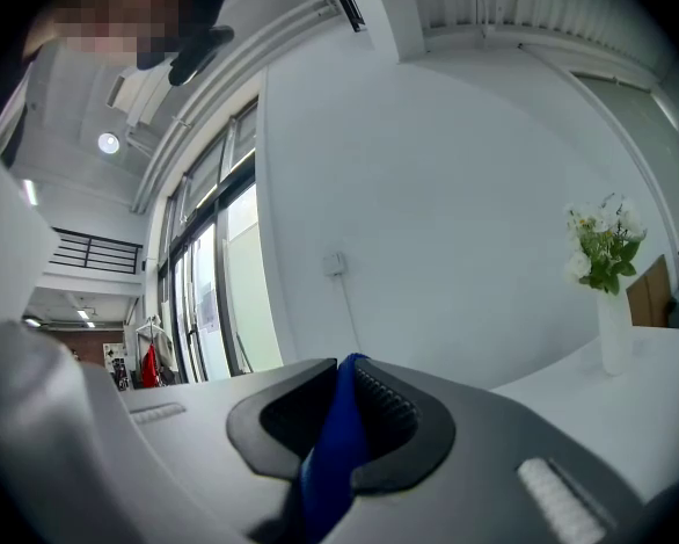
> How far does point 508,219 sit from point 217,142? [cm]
416.8 cm
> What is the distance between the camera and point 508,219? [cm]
44.2 cm
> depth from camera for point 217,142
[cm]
248.6 cm
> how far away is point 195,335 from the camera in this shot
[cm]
169.1 cm
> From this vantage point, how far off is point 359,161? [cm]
70.0 cm
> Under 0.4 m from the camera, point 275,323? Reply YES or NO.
NO
